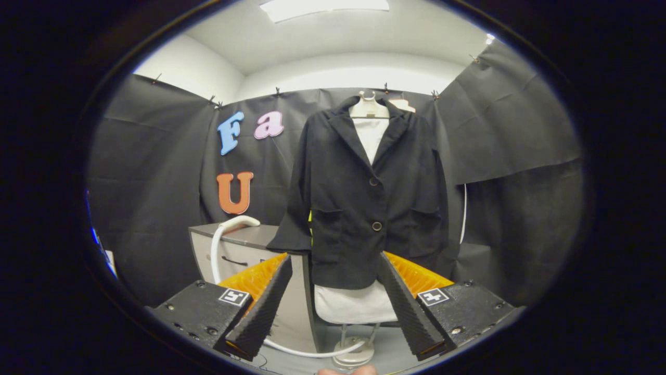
**Of the two, the spot at pixel (420, 88) and the black buttoned jacket @ (363, 198), which one is farther back?**
The farther one is the spot at pixel (420, 88).

**The white mannequin torso @ (370, 135) and the spot at pixel (269, 163): which of them is farther from the lens?**
The spot at pixel (269, 163) sits farther back.

**Judging from the image, how far is the grey cabinet @ (244, 249) from the spot at pixel (269, 163)?**
It's about 62.4 centimeters.

**How far does the white mannequin torso @ (370, 135) sit from the black buttoned jacket @ (363, 198)?**
About 21.9 centimeters.

**Which is nearest the camera out of the grey cabinet @ (244, 249) and the spot at pixel (465, 249)?**
It looks like the grey cabinet @ (244, 249) is nearer.

**How far is the spot at pixel (217, 113) located from the spot at pixel (467, 112)?**
Approximately 171.7 centimeters.

**Which of the spot at pixel (217, 113) or the spot at pixel (310, 188) is the shorter distance from the camera?**
I'd say the spot at pixel (310, 188).

**Can you estimate how far the spot at pixel (310, 188) is from the spot at pixel (465, 249)?**
Approximately 97.6 centimeters.

